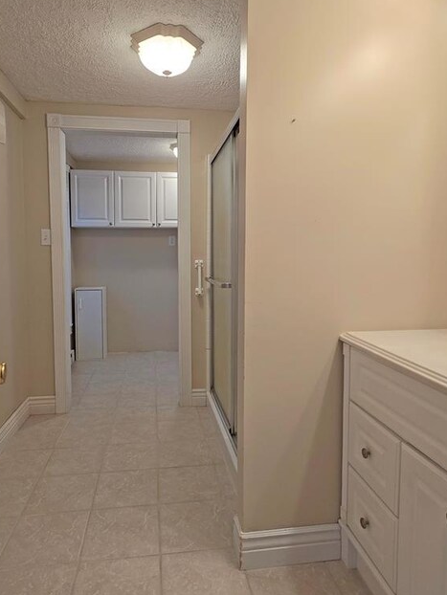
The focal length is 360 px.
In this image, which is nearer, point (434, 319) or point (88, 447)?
point (434, 319)

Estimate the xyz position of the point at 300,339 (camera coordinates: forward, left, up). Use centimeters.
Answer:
(136, -27, -15)

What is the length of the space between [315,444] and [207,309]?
4.81 ft

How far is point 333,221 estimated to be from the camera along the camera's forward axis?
52.3 inches

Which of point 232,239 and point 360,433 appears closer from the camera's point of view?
point 360,433

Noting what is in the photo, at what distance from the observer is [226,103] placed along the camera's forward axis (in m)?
2.50

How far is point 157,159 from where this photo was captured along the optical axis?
153 inches

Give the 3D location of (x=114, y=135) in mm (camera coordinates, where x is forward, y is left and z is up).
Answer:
(2589, 814, 1208)

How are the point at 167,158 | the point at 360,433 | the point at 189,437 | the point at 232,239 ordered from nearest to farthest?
the point at 360,433 → the point at 232,239 → the point at 189,437 → the point at 167,158

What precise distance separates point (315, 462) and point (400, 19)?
5.35 ft

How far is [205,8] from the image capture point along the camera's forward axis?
1498 millimetres

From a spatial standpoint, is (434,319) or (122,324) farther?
(122,324)

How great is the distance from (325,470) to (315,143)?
1204mm

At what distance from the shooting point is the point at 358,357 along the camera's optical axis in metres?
1.29

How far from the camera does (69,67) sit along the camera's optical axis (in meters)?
1.96

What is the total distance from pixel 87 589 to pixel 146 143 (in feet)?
10.5

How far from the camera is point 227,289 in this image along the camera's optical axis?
209 centimetres

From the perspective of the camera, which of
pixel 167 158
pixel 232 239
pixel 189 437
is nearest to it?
pixel 232 239

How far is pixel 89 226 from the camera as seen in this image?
3715 millimetres

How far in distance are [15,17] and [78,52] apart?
0.33 meters

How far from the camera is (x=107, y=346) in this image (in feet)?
13.5

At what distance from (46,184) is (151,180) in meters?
1.48

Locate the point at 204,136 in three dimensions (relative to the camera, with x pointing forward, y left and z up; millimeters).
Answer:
(2611, 147, 1191)
